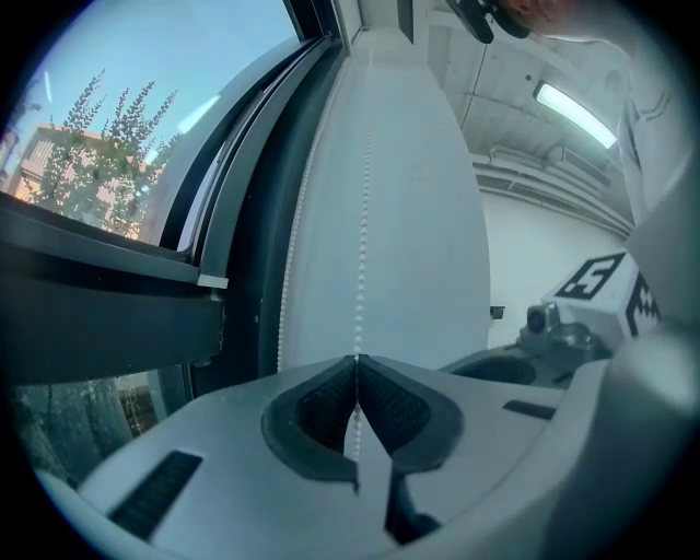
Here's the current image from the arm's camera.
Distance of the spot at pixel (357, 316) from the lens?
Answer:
The scene depth at the spot at pixel (357, 316) is 162 mm.
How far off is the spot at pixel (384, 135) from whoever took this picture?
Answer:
Measured from the camera, the spot at pixel (384, 135) is 190 mm away.
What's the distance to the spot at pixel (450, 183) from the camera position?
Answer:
From the lens, the spot at pixel (450, 183) is about 161 mm away.
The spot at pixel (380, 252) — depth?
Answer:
From the viewpoint of this photo, the spot at pixel (380, 252) is 167 mm away.
